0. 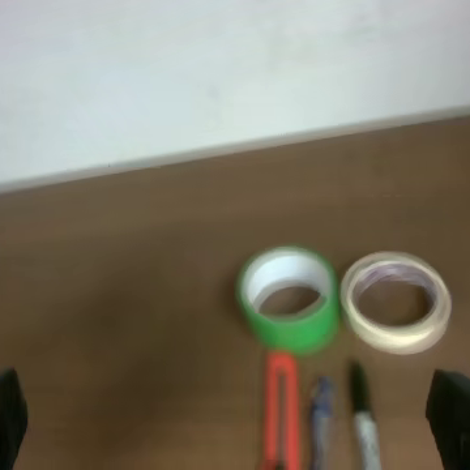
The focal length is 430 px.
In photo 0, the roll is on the right.
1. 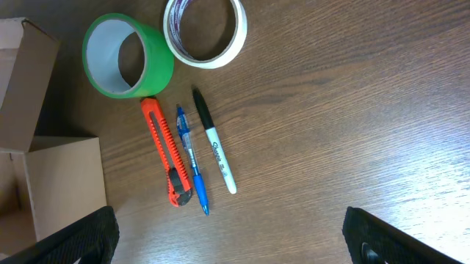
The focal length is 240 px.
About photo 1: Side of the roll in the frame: left.
